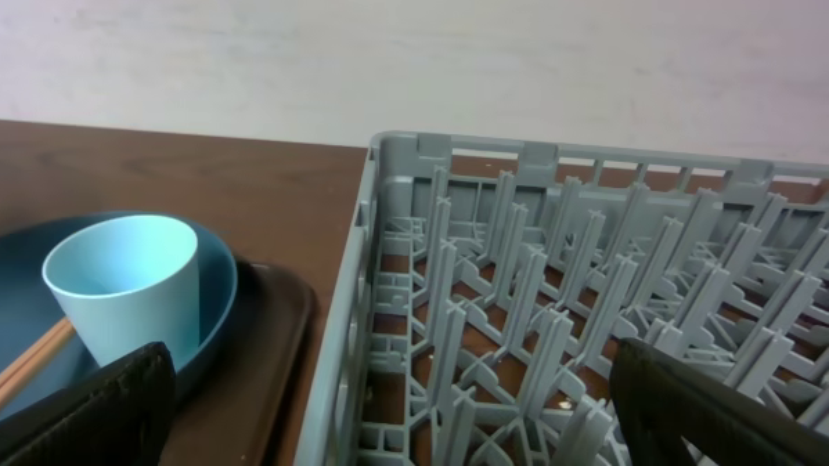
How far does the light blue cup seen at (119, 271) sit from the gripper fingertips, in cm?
I'd put it at 23.8 centimeters.
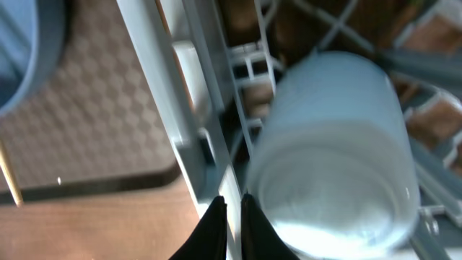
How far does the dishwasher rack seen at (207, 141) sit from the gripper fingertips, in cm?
I'd put it at 3.8 centimeters.
